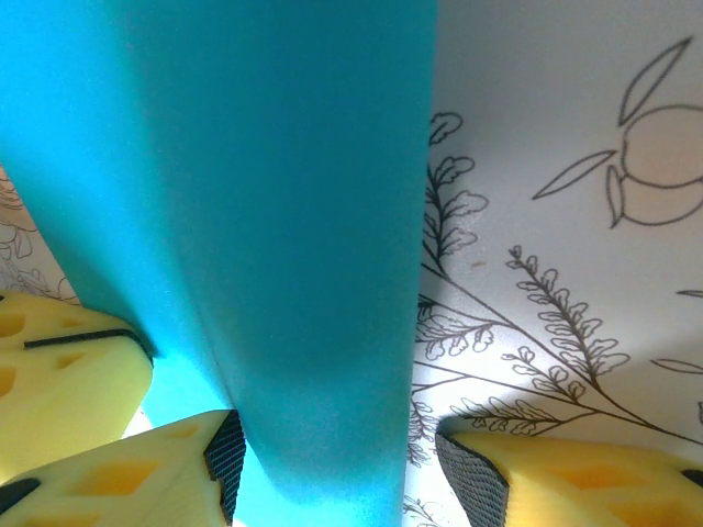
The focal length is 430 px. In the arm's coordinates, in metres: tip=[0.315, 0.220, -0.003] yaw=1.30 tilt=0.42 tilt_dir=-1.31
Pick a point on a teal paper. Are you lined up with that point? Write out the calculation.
Teal paper: pixel (213, 159)
Where the gripper would land: (360, 426)
Gap right in the picture ≈ -0.022 m
Gap up in the picture ≈ 0.059 m
Picture right, in the arm's axes = (cos(yaw), sin(yaw)) = (cos(1.30), sin(1.30)) = (0.267, 0.964)
Picture up, in the arm's axes = (-sin(yaw), cos(yaw)) = (-0.964, 0.267)
Move = gap right × picture right + gap up × picture up = -0.022 × (0.267, 0.964) + 0.059 × (-0.964, 0.267) = (-0.063, -0.005) m
Goal = tip + move = (0.315, 0.220) + (-0.063, -0.005) = (0.252, 0.215) m
Distance to move = √((-0.063)² + (-0.005)²) = 0.063 m
Lined up (within 0.02 m)? 0.063 ≥ 0.02, so no
